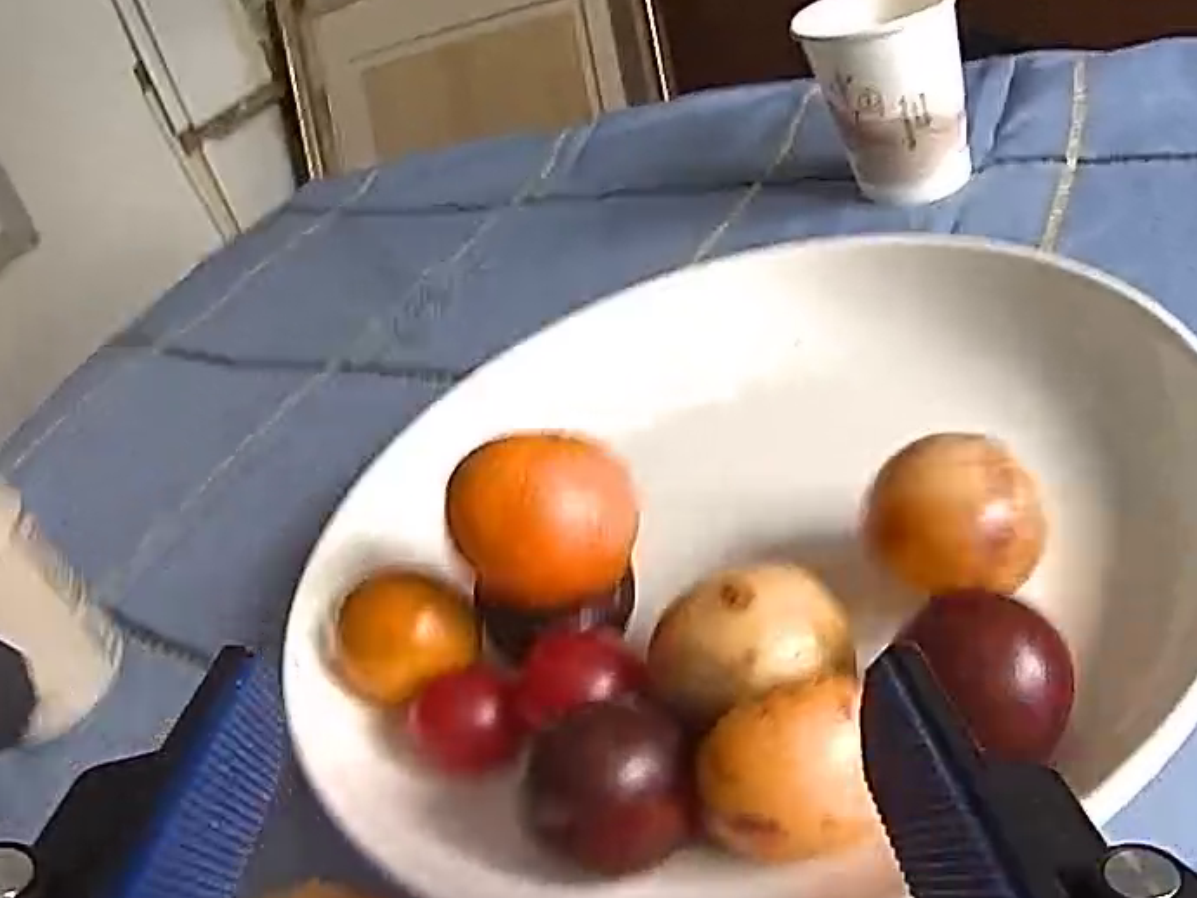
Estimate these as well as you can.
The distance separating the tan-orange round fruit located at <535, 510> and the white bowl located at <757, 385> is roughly 5 in.
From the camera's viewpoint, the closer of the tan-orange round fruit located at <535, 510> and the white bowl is the tan-orange round fruit.
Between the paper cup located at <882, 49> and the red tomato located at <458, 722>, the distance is 12 in.
